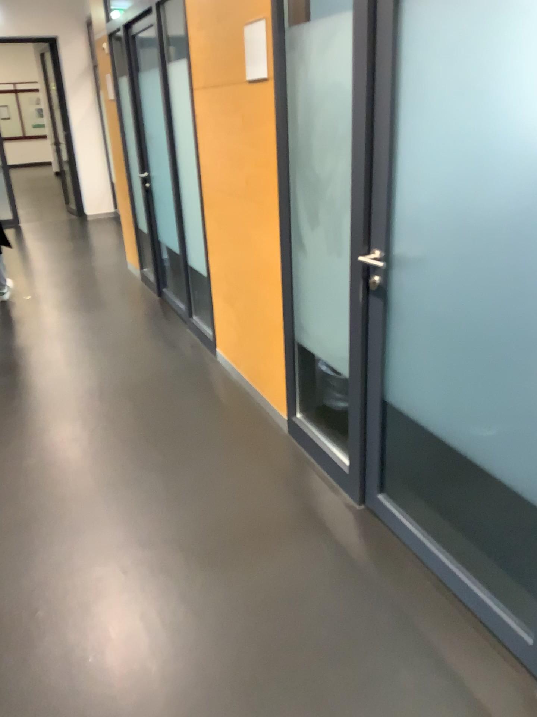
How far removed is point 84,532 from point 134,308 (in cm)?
275

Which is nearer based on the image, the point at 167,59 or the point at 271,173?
the point at 271,173

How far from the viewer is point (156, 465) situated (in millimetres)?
2676

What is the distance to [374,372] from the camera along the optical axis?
6.93ft

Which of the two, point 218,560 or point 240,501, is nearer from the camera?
point 218,560

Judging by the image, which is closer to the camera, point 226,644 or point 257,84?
point 226,644

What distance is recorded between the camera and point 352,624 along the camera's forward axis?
180 centimetres

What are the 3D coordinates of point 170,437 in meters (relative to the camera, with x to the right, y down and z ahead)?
(-0.47, 0.42, 2.89)

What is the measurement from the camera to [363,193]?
1.88m

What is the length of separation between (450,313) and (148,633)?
51.9 inches

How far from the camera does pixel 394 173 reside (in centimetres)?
180

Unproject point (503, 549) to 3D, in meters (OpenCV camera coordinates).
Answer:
(0.83, 0.69, 2.07)

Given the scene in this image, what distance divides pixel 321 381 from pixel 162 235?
2568 millimetres

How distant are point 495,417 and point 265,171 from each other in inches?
60.3

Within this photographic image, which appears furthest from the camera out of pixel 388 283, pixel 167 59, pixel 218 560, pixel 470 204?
pixel 167 59

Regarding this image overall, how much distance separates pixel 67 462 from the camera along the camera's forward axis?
273 cm

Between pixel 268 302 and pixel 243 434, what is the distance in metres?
0.66

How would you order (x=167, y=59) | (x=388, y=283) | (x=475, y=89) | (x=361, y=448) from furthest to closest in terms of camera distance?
(x=167, y=59), (x=361, y=448), (x=388, y=283), (x=475, y=89)

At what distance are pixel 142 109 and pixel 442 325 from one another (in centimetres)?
368

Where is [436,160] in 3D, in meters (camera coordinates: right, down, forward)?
(0.46, -0.52, 1.60)

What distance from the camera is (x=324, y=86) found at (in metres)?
2.01

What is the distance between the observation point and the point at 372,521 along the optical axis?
7.42ft

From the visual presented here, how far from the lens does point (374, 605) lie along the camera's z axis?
6.12ft
